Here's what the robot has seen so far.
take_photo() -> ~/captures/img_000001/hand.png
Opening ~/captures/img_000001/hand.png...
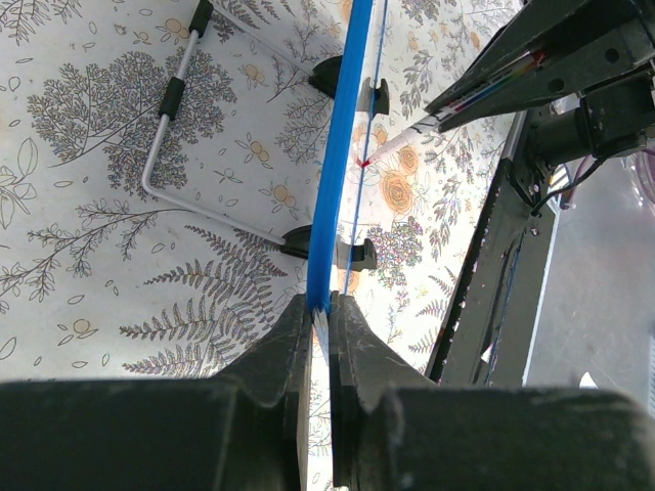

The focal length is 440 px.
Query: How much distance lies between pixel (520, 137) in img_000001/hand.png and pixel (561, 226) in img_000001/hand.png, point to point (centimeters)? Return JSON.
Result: {"estimate_cm": 14.0}
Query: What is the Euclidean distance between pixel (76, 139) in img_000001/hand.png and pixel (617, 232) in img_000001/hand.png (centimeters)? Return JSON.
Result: {"estimate_cm": 80.1}
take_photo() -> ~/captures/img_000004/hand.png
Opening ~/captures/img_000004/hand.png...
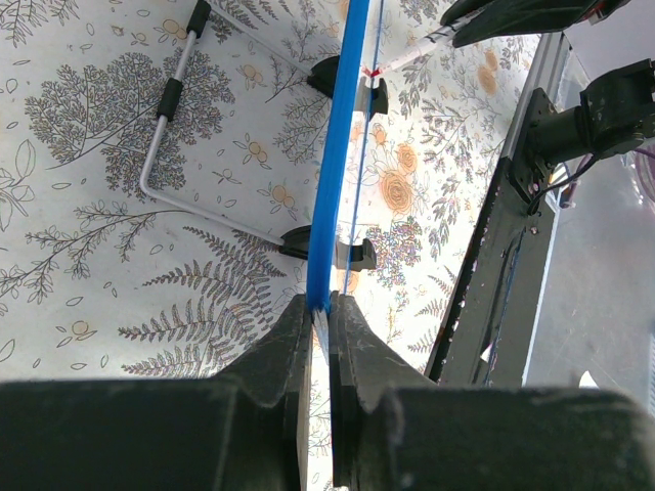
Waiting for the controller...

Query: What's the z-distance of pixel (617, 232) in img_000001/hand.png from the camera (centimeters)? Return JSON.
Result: {"estimate_cm": 73.5}
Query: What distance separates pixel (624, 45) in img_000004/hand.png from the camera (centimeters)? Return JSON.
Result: {"estimate_cm": 74.1}
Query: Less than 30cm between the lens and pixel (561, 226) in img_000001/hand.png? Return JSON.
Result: {"estimate": false}
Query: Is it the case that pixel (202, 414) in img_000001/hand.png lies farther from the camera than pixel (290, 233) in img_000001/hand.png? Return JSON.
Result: {"estimate": false}
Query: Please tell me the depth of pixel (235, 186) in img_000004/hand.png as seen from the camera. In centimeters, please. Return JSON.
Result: {"estimate_cm": 30.2}
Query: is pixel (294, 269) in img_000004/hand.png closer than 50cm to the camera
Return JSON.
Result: {"estimate": true}
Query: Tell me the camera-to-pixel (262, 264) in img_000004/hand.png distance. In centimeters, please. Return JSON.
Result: {"estimate_cm": 30.3}
